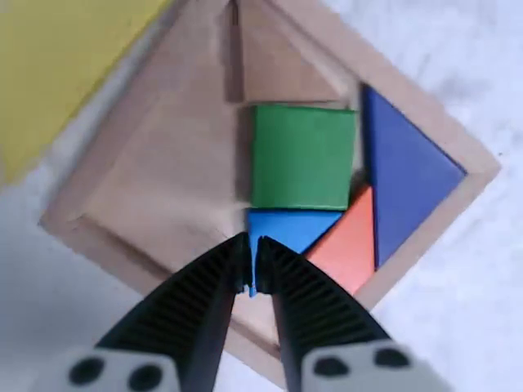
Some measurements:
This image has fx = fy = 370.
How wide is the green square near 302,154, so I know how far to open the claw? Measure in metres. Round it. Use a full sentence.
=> Measured across, the green square near 302,154 comes to 0.03 metres.
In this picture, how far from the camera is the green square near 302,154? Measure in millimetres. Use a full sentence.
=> Seen from the camera, the green square near 302,154 lies at a depth of 128 millimetres.
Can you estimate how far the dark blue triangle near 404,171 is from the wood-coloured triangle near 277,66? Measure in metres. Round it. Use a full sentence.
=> Going straight from the wood-coloured triangle near 277,66 to the dark blue triangle near 404,171 covers 0.06 metres.
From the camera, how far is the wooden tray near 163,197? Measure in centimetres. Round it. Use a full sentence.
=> The distance from the camera to the wooden tray near 163,197 is 14 centimetres.
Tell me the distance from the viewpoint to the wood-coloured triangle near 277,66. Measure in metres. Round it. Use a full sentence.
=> The distance between the lens and the wood-coloured triangle near 277,66 is 0.13 metres.
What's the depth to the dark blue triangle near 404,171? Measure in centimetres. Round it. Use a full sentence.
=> Seen from the camera, the dark blue triangle near 404,171 lies at a depth of 13 centimetres.
